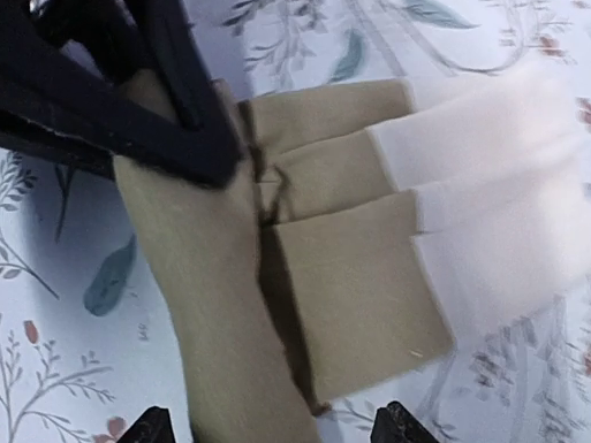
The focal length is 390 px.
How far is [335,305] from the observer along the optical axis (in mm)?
110

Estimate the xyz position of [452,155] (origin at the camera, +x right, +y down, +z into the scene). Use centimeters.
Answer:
(5.4, -2.2, 12.6)

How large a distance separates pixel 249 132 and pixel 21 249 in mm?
88

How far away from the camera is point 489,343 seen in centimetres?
12.1

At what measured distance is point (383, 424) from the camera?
0.297ft

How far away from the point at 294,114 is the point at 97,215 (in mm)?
71

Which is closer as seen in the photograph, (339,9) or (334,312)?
(334,312)

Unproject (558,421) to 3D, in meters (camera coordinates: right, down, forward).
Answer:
(0.108, 0.080, 0.120)

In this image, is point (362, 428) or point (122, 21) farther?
point (362, 428)

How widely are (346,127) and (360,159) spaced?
1.1 cm

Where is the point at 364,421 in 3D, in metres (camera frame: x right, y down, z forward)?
(0.023, 0.065, 0.115)

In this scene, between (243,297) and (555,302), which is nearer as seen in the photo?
(243,297)

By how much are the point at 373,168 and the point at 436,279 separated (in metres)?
0.041

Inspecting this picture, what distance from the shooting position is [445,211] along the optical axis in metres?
0.124

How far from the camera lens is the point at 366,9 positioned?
0.131m

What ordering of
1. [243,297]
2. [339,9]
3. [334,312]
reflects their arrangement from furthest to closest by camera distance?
[339,9], [334,312], [243,297]

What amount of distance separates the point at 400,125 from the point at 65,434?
157 mm

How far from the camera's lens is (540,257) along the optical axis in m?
0.126

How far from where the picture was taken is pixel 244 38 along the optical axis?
0.126 m

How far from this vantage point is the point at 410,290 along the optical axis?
0.375 feet

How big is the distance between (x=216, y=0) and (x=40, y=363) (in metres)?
0.144

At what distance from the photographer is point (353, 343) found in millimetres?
109

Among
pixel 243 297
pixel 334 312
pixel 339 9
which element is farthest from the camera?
pixel 339 9
